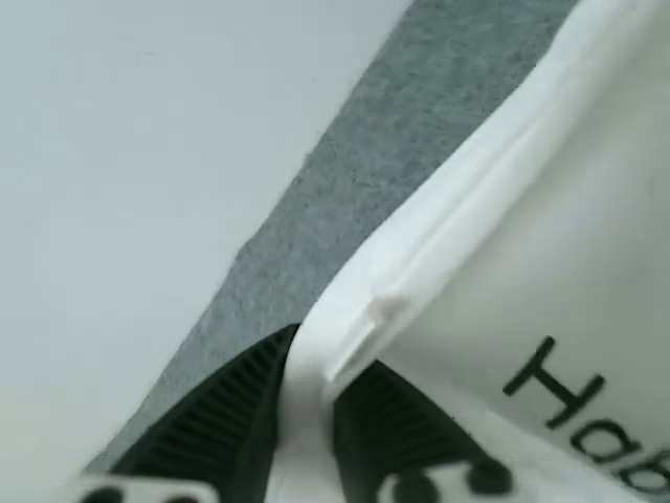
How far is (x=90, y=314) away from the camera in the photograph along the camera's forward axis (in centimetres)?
43.5

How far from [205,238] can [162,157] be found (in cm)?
8.3

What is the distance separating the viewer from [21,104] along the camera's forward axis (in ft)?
1.07

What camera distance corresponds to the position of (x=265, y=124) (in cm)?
40.6

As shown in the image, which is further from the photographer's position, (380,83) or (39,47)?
(380,83)

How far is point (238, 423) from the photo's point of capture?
0.09m

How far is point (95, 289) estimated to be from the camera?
424mm

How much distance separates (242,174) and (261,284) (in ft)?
0.33

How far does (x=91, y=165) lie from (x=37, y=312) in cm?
14.8

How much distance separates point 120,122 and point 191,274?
149mm

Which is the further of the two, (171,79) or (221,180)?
(221,180)

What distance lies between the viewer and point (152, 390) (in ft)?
1.62

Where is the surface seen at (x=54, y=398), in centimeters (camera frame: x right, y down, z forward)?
(-27.4, 14.4, 46.7)

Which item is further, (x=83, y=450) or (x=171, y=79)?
(x=83, y=450)

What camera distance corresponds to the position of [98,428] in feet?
1.65

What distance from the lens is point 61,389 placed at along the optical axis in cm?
46.4

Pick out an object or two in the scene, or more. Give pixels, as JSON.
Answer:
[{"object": "folded hem", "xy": [419, 284]}]

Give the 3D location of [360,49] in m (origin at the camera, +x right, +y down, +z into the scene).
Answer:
(0.023, -0.172, 0.402)
